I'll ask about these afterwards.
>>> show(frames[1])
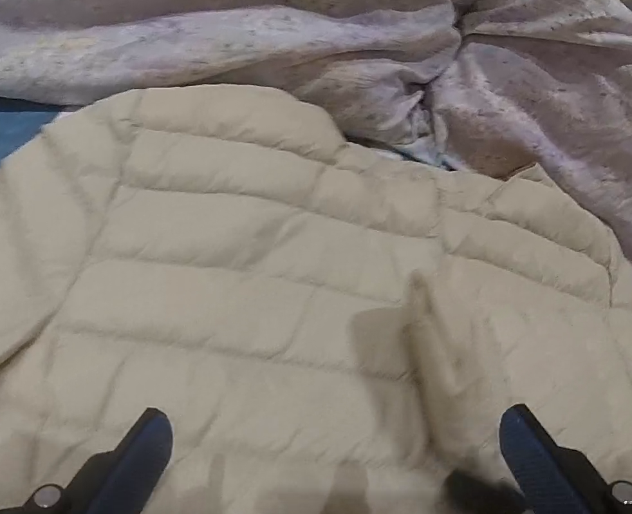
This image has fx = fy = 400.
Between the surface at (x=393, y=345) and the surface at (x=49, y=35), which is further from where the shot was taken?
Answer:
surface at (x=49, y=35)
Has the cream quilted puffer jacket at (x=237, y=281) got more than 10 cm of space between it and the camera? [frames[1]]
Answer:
yes
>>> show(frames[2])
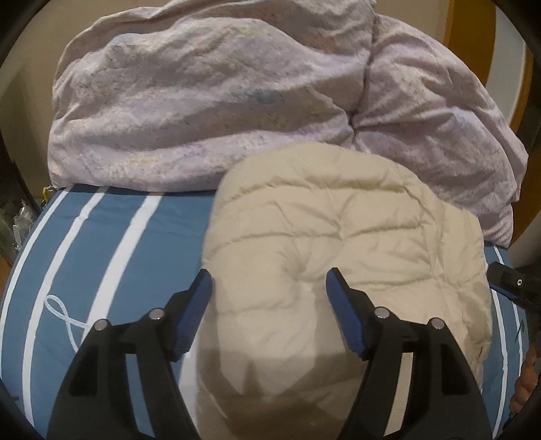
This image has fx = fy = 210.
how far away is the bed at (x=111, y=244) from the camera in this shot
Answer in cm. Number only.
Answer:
22.3
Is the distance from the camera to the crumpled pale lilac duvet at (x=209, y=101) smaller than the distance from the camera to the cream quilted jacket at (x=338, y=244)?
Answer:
no
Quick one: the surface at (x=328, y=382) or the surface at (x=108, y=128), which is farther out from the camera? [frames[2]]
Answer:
surface at (x=108, y=128)
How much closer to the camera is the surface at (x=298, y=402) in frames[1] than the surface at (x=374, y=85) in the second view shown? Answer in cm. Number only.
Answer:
6.0
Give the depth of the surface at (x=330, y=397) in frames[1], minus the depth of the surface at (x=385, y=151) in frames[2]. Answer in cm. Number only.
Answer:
-8.8
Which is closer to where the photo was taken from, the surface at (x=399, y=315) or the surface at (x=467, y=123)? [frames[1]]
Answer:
surface at (x=399, y=315)
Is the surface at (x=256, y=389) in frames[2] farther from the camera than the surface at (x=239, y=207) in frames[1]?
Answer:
no
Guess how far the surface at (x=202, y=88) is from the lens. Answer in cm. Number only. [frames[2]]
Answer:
21.6
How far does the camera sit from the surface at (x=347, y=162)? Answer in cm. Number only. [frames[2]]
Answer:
17.6
